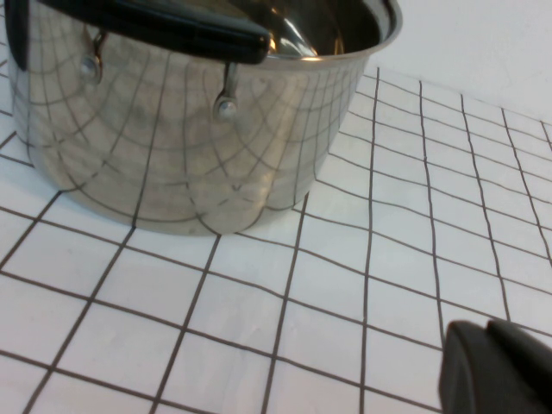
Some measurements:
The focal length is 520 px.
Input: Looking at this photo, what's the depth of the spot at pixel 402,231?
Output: The camera is 371 mm from the spot at pixel 402,231.
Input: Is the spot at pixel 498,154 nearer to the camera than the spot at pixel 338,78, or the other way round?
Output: The spot at pixel 338,78 is closer to the camera.
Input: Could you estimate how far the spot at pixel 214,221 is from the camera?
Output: Roughly 304 mm.
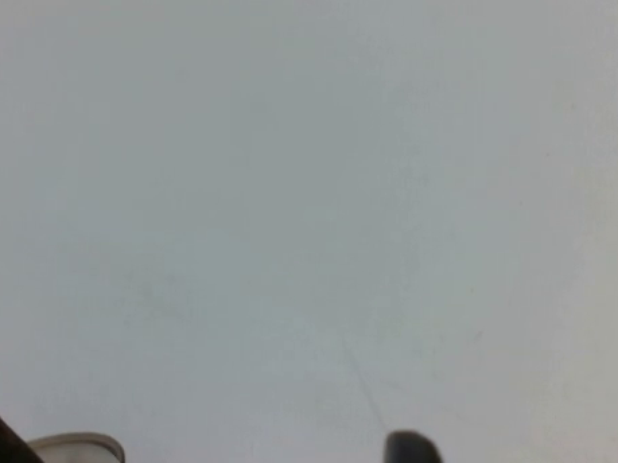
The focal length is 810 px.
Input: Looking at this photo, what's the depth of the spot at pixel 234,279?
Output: The camera is 568 mm from the spot at pixel 234,279.
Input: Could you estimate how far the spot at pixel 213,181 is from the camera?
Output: Roughly 568 mm.
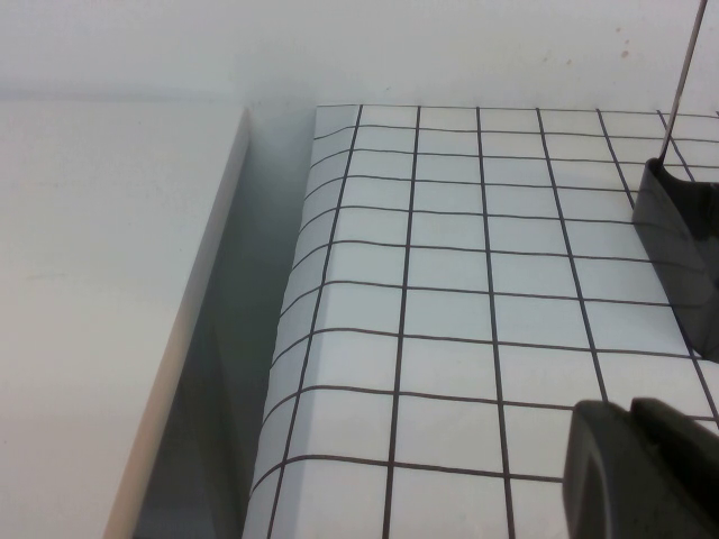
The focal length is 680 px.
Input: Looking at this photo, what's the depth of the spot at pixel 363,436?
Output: The camera is 302 mm from the spot at pixel 363,436.
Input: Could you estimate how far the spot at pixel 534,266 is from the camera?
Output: Roughly 396 mm.
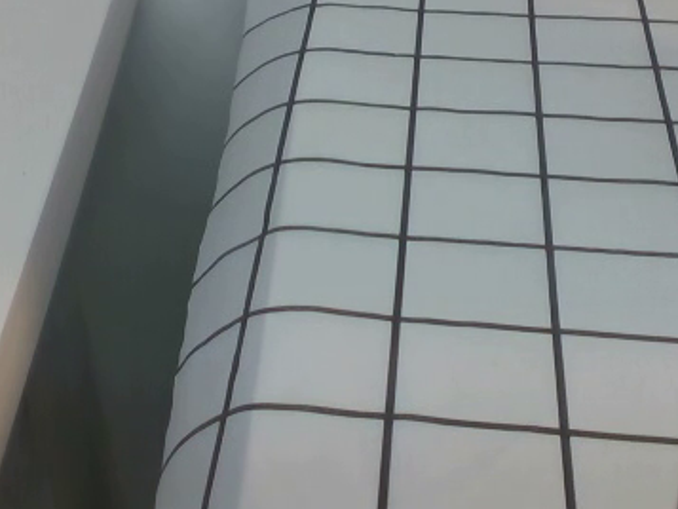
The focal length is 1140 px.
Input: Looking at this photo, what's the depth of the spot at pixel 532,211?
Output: The camera is 392 mm from the spot at pixel 532,211.
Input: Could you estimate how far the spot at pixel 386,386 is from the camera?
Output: Roughly 332 mm.
